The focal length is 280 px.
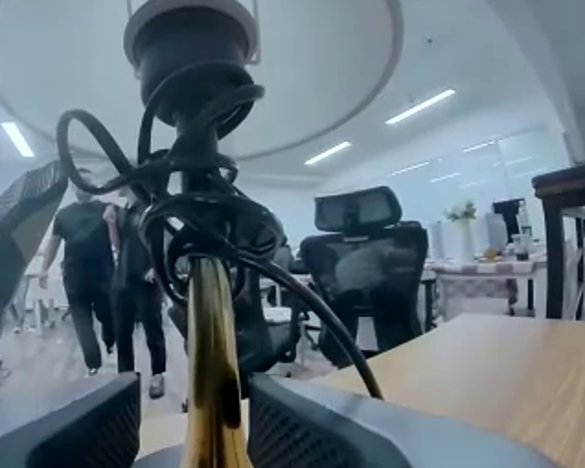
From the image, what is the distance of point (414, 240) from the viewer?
3.637 feet

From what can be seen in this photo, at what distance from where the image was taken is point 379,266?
46.74 inches

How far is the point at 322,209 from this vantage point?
1.159 metres

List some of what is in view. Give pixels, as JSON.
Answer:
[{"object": "black cord", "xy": [148, 185]}, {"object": "wooden table", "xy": [517, 397]}, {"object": "white shade", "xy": [333, 19]}]

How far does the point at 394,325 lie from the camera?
1.220 metres

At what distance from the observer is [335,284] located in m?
1.297

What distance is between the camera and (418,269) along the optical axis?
1.144 metres

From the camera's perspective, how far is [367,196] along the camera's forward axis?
3.483ft

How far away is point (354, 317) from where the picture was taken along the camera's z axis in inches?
49.71
